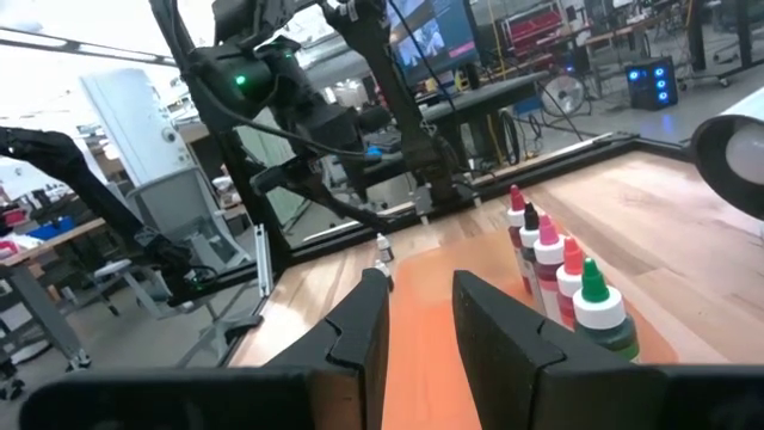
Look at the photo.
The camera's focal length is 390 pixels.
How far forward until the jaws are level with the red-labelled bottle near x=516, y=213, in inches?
10.8 inches
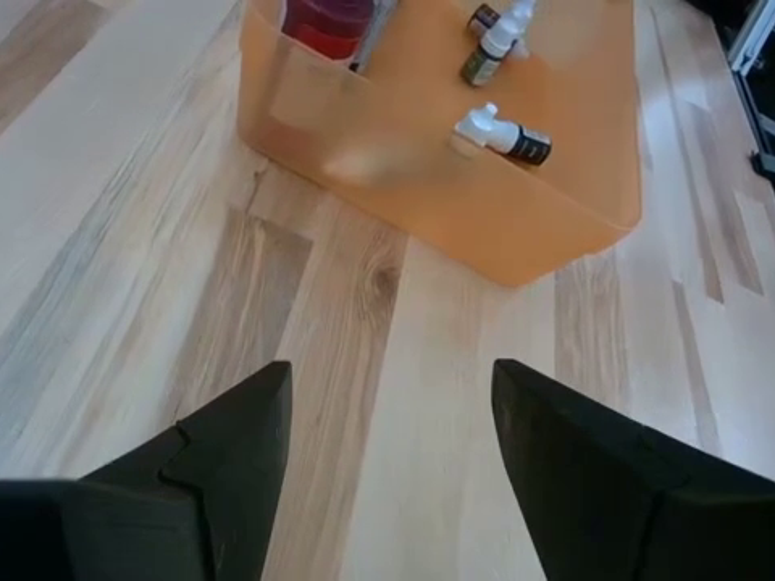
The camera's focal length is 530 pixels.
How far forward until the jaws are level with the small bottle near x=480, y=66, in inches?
10.8 inches
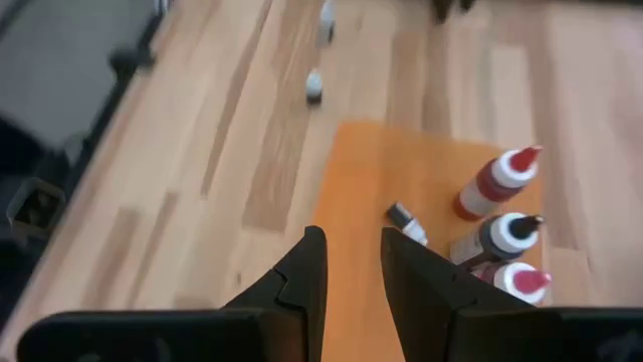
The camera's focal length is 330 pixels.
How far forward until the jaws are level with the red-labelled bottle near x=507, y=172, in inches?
5.6 inches
